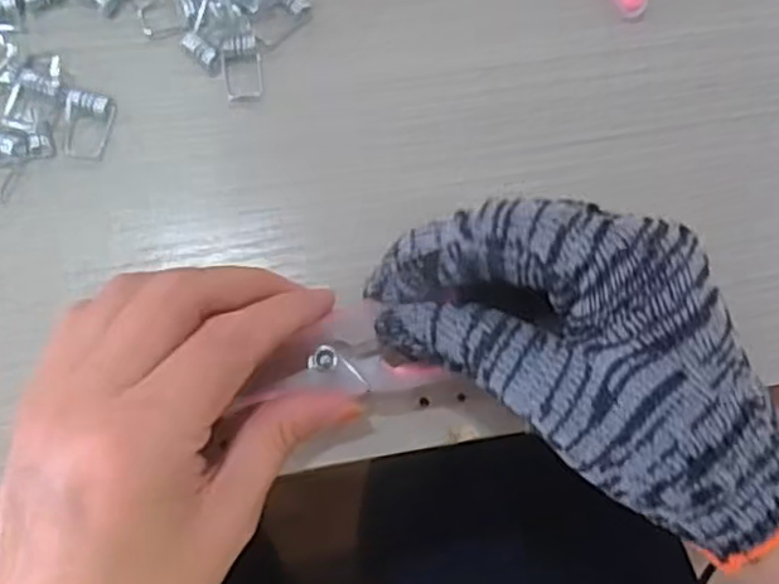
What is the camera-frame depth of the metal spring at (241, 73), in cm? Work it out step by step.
Edges: (239, 35), (244, 102)
True size across the view ≈ 2.4 cm
Size in pixels = sqrt((244 - 239)^2 + (102 - 35)^2) = 67 px
Focal length ≈ 800 px
Depth = focal length * true size / size in pixels = 800 * 2.4 / 67 = 28.7 cm
